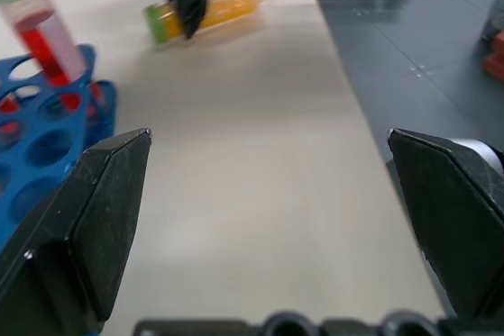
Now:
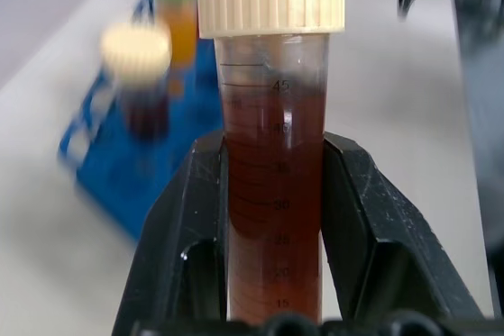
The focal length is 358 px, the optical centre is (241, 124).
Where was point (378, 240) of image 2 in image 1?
on the gripper
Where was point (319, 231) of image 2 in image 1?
on the gripper
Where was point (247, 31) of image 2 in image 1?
moved
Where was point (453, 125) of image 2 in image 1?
[339, 104]
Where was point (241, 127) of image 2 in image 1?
moved
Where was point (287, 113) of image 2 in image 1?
moved
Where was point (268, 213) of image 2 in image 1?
moved
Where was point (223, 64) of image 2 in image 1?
moved
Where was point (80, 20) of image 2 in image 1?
out of view
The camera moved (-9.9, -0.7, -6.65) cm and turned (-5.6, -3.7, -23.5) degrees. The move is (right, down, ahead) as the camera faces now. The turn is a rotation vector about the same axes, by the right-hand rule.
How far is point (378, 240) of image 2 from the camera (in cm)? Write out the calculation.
Same point in image 1: it moves with the camera, so can't triangulate
Estimated depth ~ 5.9 cm
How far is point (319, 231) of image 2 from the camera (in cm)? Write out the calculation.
Same point in image 1: it moves with the camera, so can't triangulate
Estimated depth ~ 9.0 cm
